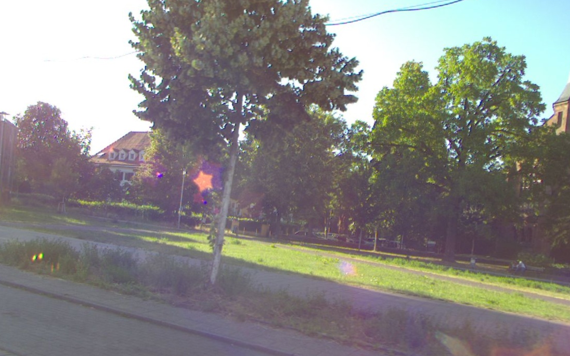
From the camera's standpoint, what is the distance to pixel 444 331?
8018 mm

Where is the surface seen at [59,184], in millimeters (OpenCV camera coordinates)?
(-22678, 563, 50257)

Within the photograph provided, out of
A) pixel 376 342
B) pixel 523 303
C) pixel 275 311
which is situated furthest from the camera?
pixel 523 303

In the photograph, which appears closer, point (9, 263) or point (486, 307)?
point (9, 263)

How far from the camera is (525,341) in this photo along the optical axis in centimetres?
759

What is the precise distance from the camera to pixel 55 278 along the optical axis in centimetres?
911

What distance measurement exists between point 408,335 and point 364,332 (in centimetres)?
61

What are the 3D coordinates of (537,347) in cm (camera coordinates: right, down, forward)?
(352, 229, 723)

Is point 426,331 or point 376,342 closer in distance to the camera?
point 376,342

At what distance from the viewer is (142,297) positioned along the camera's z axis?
27.1 ft

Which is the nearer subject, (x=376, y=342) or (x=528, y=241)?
(x=376, y=342)

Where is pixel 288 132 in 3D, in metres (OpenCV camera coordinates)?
(0.04, -0.77, 9.37)

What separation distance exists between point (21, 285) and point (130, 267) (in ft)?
11.0

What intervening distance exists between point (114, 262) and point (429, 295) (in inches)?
295

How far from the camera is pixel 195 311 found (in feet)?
25.2

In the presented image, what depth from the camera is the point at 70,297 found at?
7652 mm

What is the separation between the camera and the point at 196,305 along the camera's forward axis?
26.0 ft

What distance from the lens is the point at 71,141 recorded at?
65836 mm

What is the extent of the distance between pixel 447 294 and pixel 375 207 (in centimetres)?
2760

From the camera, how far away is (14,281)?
27.5 feet

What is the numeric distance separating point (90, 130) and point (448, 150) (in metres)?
47.2

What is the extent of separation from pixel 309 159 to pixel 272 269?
104 ft

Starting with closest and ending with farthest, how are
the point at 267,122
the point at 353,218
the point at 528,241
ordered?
the point at 267,122, the point at 353,218, the point at 528,241
